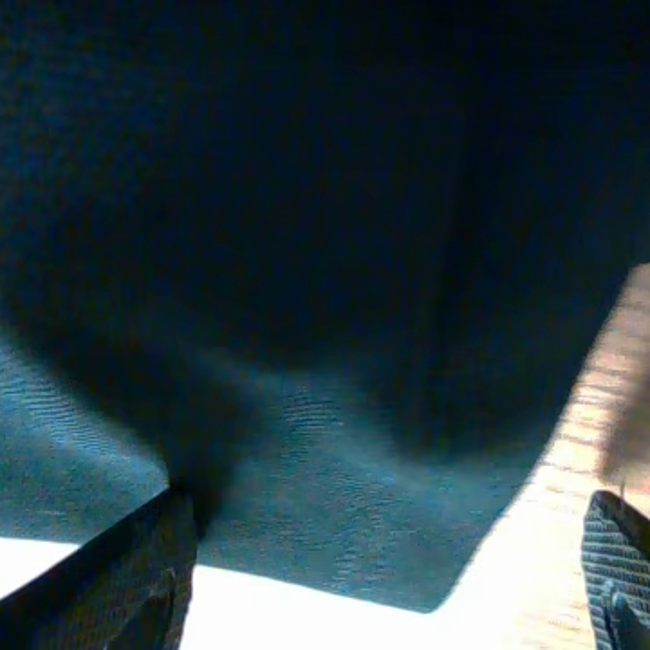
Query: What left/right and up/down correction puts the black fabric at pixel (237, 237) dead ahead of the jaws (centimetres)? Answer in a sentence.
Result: Centering the claw on the black fabric at pixel (237, 237) means moving it 2.0 centimetres left and 4.9 centimetres up.
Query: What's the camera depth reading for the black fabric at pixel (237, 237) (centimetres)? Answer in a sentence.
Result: The range from the camera to the black fabric at pixel (237, 237) is 7.8 centimetres.
